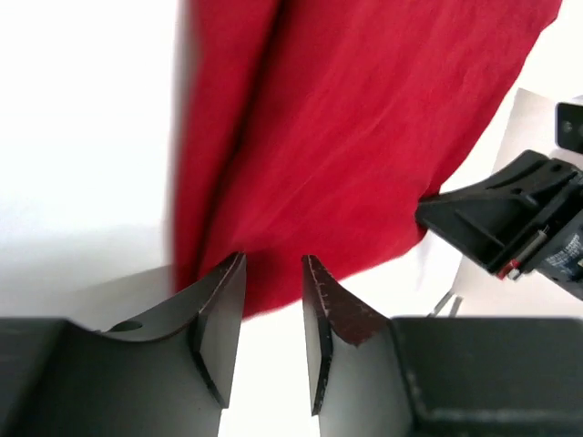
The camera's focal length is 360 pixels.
Measured against the claw, the red cloth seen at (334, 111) lies right.
